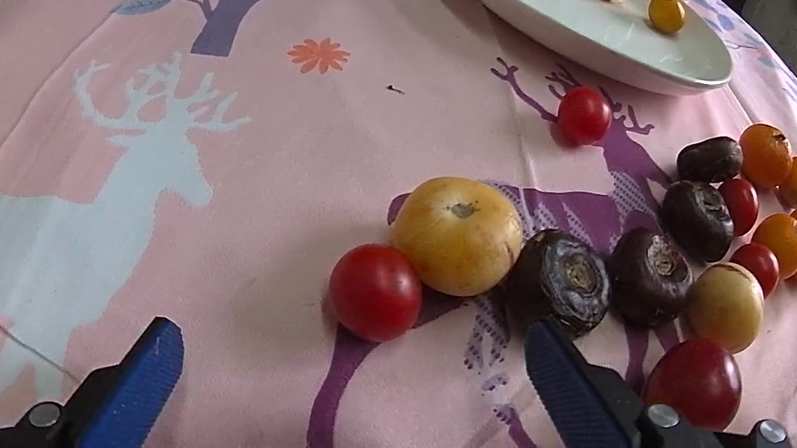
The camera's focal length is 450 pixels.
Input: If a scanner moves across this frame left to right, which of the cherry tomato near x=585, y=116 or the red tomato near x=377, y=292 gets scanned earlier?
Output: the red tomato
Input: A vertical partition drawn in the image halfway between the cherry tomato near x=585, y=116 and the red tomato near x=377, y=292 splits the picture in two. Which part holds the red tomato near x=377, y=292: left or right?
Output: left
